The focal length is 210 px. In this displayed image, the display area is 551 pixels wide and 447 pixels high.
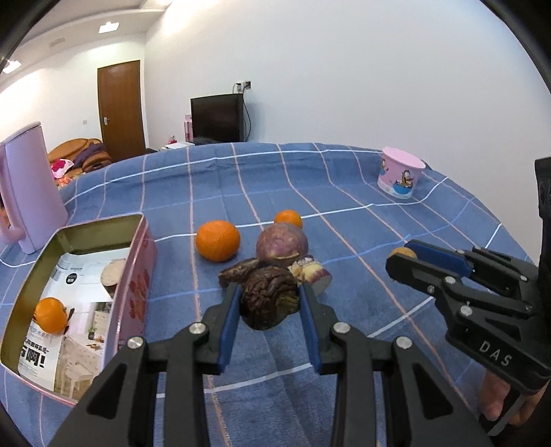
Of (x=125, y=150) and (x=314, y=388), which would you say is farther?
(x=125, y=150)

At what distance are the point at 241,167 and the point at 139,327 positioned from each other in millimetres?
310

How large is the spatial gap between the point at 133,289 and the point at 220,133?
1732mm

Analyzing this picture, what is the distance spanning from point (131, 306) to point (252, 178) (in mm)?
296

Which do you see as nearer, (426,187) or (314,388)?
(314,388)

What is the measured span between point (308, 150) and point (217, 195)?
0.211 metres

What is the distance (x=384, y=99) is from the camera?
79.3cm

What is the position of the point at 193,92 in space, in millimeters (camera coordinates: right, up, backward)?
(-860, 1612, -1858)

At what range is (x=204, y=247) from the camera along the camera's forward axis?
0.651ft

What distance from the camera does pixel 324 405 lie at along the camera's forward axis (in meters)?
0.102

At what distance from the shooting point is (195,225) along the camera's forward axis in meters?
0.263

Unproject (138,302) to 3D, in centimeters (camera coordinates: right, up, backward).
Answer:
(-10.8, -5.6, -14.3)

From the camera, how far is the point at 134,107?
2851mm

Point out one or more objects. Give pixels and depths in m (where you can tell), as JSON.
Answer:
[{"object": "orange", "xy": [50, 315]}, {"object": "pink cartoon mug", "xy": [399, 177], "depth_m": 0.349}, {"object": "pink kettle", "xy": [29, 192]}, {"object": "open pink tin", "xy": [136, 275], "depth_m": 0.150}, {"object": "dark wrinkled fruit", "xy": [267, 297], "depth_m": 0.102}, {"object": "purple round fruit", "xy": [281, 244], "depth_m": 0.179}]

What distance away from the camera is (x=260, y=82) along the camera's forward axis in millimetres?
1269

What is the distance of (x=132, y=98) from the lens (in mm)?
2707

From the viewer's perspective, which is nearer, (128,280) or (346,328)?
(346,328)

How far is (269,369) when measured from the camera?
0.410 ft
